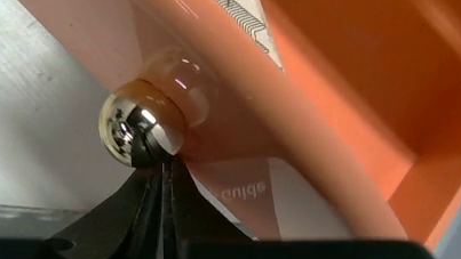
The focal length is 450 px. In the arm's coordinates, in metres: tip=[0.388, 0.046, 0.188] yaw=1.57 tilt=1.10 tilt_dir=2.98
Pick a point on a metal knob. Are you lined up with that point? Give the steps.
Metal knob: at (142, 126)
Spot straight below the gripper: (163, 164)
Offset right in the picture ≈ -0.014 m
Offset up in the picture ≈ 0.008 m
Picture right, in the arm's axes = (cos(yaw), sin(yaw)) = (cos(1.57), sin(1.57)) = (0.001, 1.000)
Picture up, in the arm's axes = (-sin(yaw), cos(yaw)) = (-1.000, 0.001)
Move = offset right × picture right + offset up × picture up = -0.014 × (0.001, 1.000) + 0.008 × (-1.000, 0.001) = (-0.008, -0.014) m
Target = tip + move = (0.388, 0.046) + (-0.008, -0.014) = (0.380, 0.032) m
Length of the move = √((-0.008)² + (-0.014)²) = 0.016 m
Lined up (within 0.02 m)? 0.016 < 0.02, so yes
